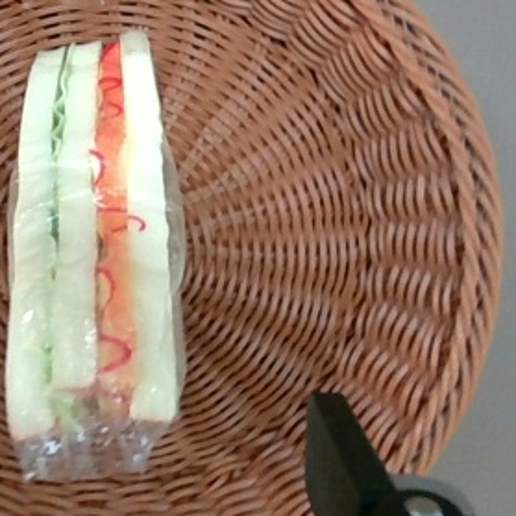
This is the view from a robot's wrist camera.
<question>Give me the width of the sandwich, please.</question>
<answer>about 5.3 cm</answer>
<question>How far into the scene is the round reddish-brown wicker basket, counting from the camera?</question>
<answer>about 30.4 cm</answer>
<question>What is the depth value of the sandwich?</question>
<answer>about 21.7 cm</answer>
